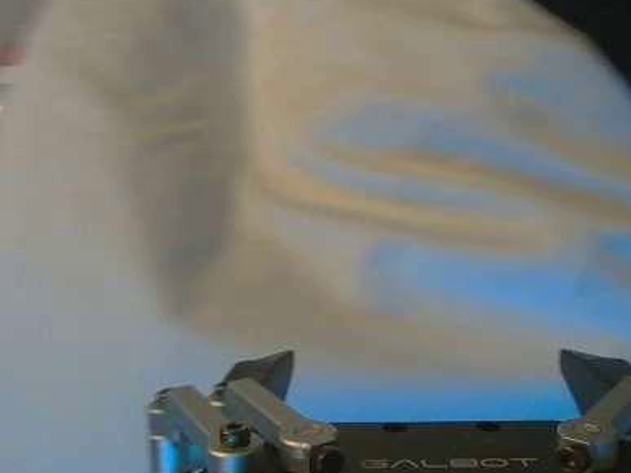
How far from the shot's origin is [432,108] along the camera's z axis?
1.005 ft

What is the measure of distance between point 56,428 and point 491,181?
0.688 ft

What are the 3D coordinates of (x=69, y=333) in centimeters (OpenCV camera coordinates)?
(-10.3, 4.1, 28.7)

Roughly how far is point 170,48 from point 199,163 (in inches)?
3.75

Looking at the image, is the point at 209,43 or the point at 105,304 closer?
the point at 105,304

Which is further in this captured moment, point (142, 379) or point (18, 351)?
point (18, 351)

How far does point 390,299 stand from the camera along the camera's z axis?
0.912ft

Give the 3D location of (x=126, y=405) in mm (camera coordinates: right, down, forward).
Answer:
(-74, 66, 265)

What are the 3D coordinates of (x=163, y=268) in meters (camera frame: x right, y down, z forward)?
(-0.065, 0.014, 0.289)

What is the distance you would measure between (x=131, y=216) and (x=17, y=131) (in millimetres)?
104

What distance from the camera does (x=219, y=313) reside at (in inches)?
10.92

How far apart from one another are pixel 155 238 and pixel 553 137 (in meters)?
0.18

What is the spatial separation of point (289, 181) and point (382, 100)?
63 millimetres

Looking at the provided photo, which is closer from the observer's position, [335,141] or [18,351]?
[18,351]

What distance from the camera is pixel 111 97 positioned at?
1.170 ft

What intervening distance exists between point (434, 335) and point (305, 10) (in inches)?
8.56

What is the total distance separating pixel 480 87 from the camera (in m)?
0.30

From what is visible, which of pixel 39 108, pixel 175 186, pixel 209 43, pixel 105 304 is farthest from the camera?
pixel 209 43

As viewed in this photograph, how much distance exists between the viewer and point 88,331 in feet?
0.93

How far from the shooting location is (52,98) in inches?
14.32

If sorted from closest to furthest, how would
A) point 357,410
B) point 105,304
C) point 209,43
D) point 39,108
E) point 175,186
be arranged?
point 357,410 < point 105,304 < point 175,186 < point 39,108 < point 209,43

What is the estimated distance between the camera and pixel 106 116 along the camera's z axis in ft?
1.14

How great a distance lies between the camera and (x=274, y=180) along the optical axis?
1.119 ft
